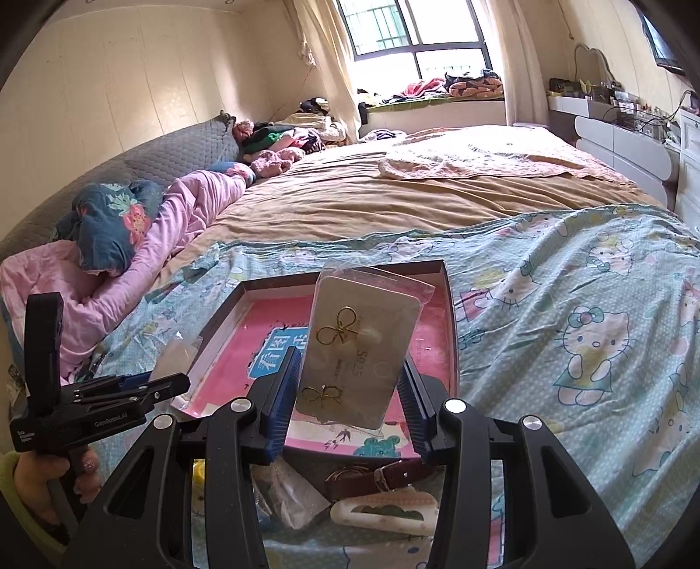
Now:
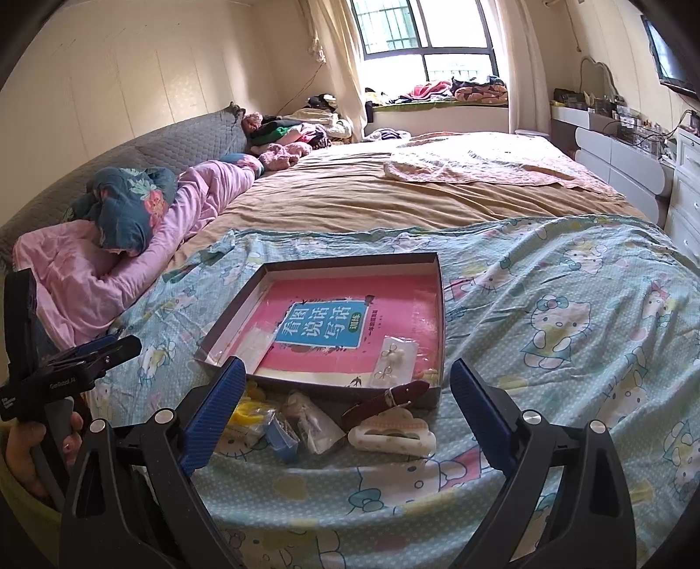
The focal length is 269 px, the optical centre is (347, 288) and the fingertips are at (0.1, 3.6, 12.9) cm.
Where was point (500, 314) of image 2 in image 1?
[526, 337]
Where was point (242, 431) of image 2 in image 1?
[203, 491]
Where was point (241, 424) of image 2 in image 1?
[202, 484]
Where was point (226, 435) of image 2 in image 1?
[195, 491]
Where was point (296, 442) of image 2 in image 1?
[268, 514]
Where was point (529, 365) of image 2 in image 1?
[564, 403]
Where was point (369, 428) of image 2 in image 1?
[357, 503]
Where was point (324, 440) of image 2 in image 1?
[302, 513]
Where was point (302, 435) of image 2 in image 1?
[274, 506]
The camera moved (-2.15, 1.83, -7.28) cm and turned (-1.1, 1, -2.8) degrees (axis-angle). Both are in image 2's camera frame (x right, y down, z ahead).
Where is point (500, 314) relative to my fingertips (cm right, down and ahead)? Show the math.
Same point in image 1: (526, 337)
Lens distortion: too large to triangulate
Estimated depth ≈ 28.7 cm
Right of the camera ≈ 18.5 cm
Down from the camera ≈ 3.1 cm
From the fingertips = (right, down, depth) - fingertips = (18.5, 3.1, 28.7) - (0.1, 3.6, 12.9) = (18.4, -0.5, 15.8) cm
If I closed now, would that point be between the fingertips? no
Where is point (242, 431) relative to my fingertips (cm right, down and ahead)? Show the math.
Same point in image 1: (203, 491)
Lens distortion: too large to triangulate
Estimated depth ≈ 23.3 cm
Right of the camera ≈ -10.8 cm
Down from the camera ≈ 14.8 cm
From the fingertips = (right, down, depth) - fingertips = (-10.8, 14.8, 23.3) - (0.1, 3.6, 12.9) = (-10.9, 11.2, 10.4) cm
If I closed now, would that point be between the fingertips? no
